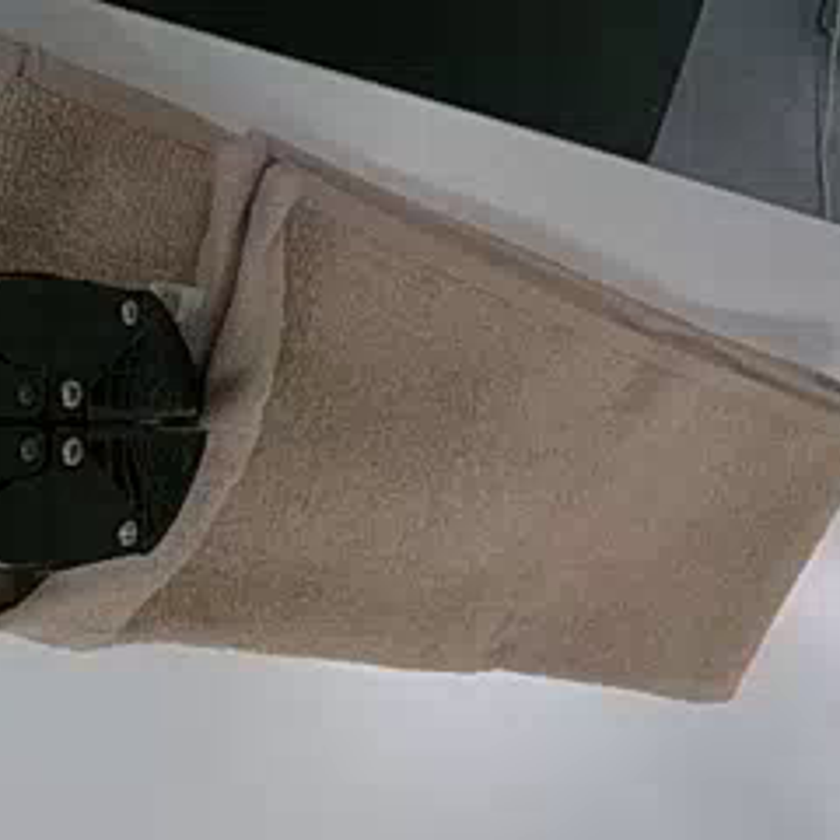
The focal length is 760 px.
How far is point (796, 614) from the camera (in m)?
0.47
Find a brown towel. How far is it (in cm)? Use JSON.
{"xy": [533, 498], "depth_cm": 31.6}
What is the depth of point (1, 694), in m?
0.26
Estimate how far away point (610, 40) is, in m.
0.72
